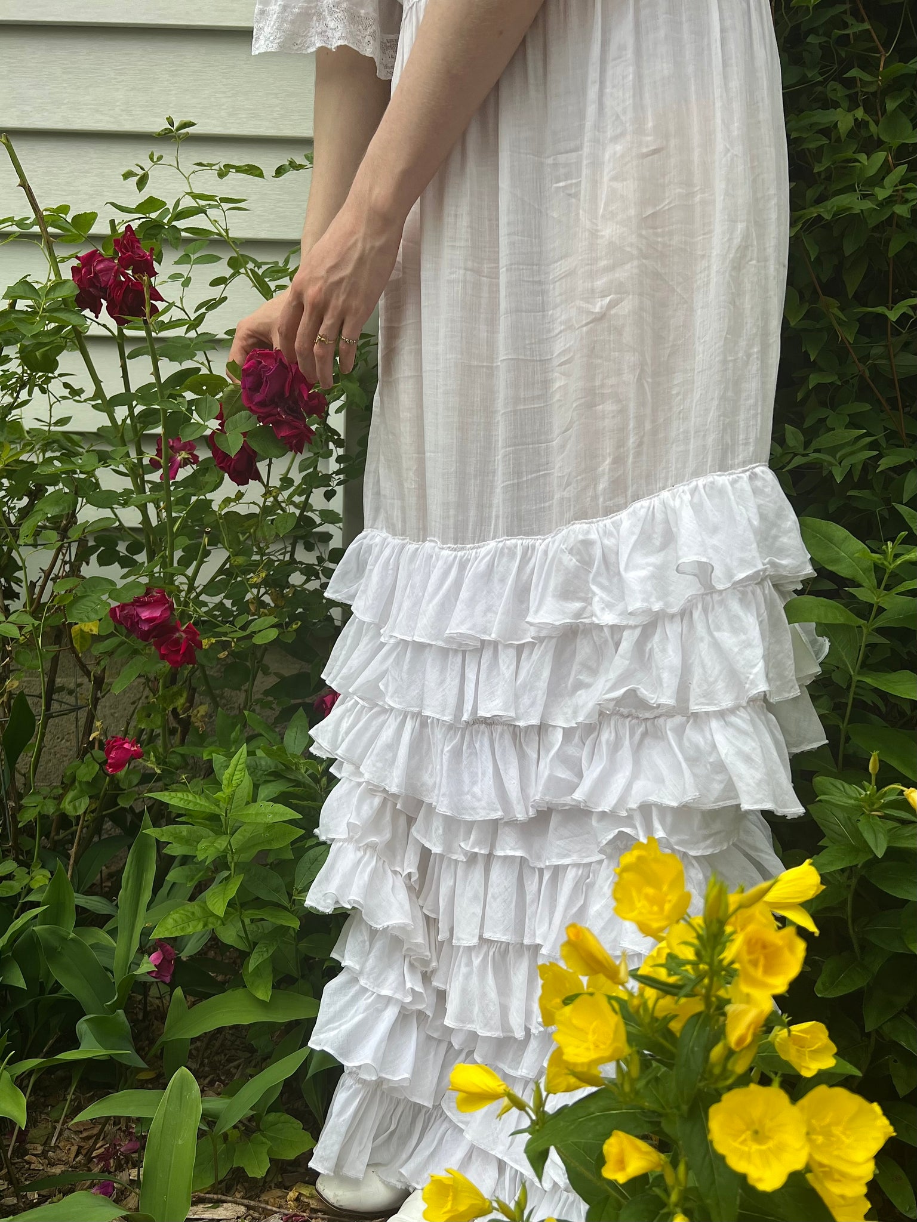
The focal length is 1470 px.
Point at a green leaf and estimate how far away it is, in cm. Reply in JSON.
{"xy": [135, 898], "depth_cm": 133.7}
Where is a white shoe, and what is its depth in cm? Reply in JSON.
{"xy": [360, 1193], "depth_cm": 128.6}
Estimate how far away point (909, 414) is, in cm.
157.2
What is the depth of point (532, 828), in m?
1.208
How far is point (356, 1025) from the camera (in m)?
1.279
